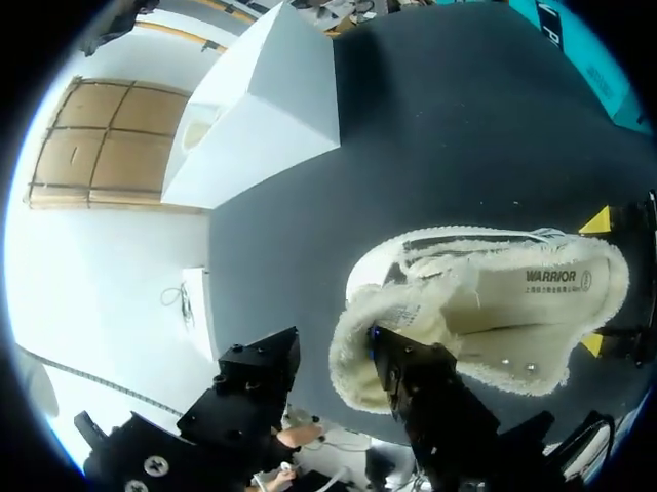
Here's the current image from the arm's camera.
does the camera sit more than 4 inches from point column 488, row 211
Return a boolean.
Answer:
True
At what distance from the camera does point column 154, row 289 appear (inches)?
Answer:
36.7
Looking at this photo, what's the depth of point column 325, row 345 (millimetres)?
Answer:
270
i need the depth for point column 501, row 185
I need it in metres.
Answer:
0.161
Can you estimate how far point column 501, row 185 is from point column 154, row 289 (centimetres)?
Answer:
143.4
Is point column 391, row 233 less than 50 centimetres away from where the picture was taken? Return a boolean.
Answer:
True
